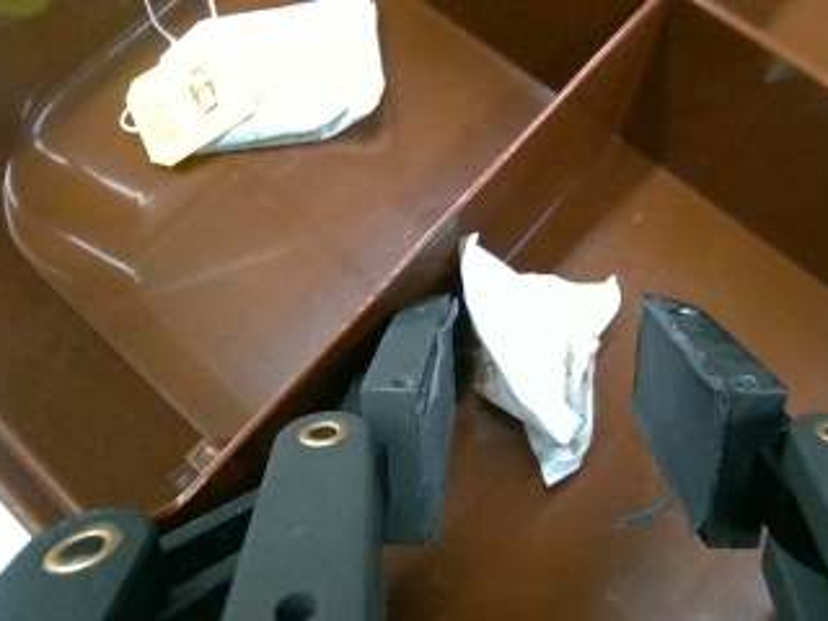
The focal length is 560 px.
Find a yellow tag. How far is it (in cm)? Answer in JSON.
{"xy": [190, 102], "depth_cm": 14.1}
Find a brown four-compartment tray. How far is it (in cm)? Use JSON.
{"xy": [655, 141], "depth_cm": 13.7}
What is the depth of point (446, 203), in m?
0.141
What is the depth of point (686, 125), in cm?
12.6
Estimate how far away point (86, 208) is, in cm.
14.0
